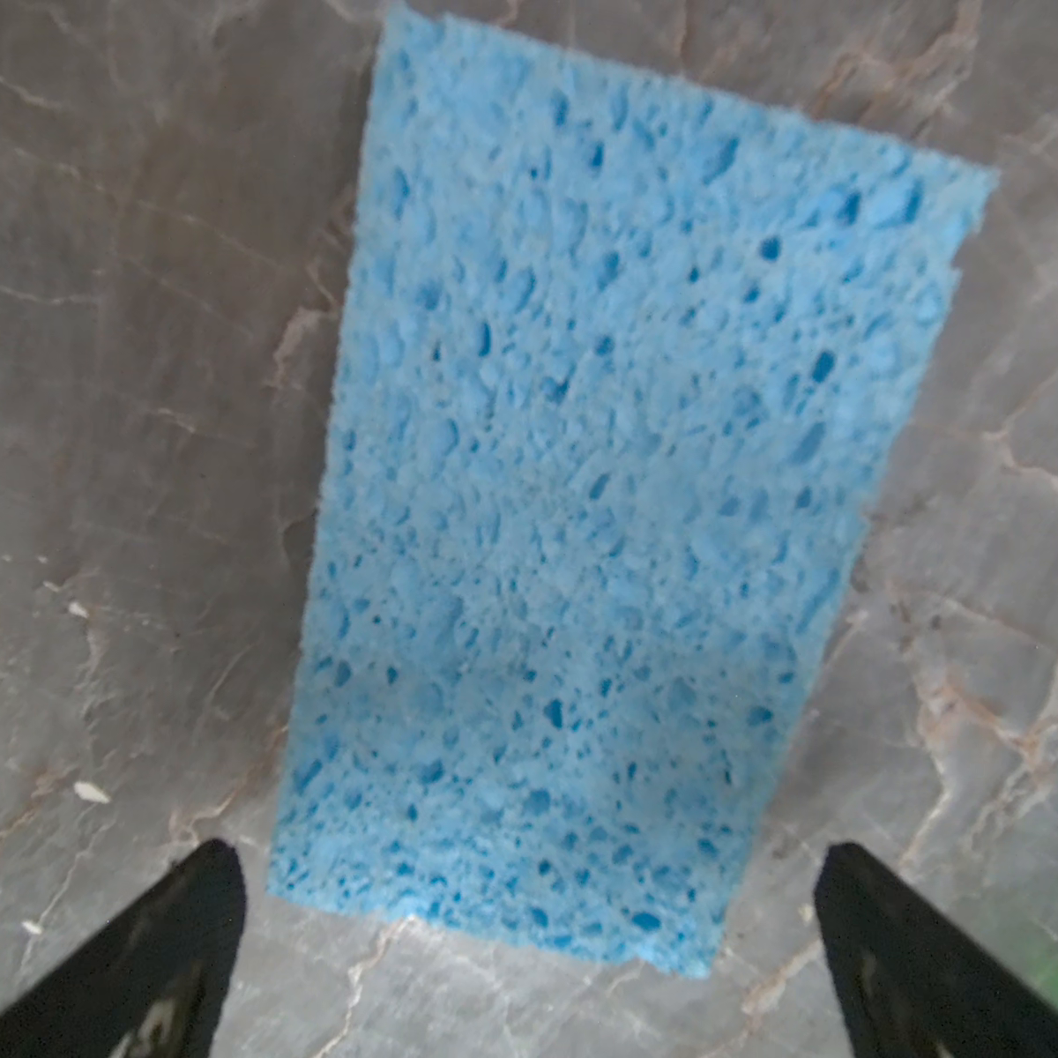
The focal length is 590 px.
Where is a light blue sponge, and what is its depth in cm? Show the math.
Position in the image: (593, 476)
Edges: (458, 929), (694, 86)
Span in pixels = √((694 − 458)² + (929 − 86)²) = 875 px
True span ≈ 12.0 cm
Distance from the camera = focal length × true span ÷ span in pixels = 590 × 12.0 ÷ 875 = 8.1 cm
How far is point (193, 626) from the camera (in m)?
0.101
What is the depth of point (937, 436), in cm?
9.4
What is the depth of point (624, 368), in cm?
8.0
